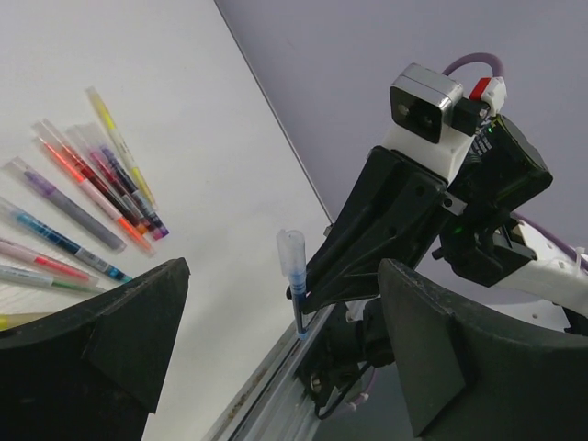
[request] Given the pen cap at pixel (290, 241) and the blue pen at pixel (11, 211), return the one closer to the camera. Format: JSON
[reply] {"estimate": "pen cap"}
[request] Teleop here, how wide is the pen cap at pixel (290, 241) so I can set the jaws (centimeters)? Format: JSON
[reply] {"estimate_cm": 1.3}
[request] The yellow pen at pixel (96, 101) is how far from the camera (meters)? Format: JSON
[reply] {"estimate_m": 0.394}
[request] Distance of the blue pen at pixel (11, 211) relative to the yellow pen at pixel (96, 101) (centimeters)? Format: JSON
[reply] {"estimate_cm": 16.5}
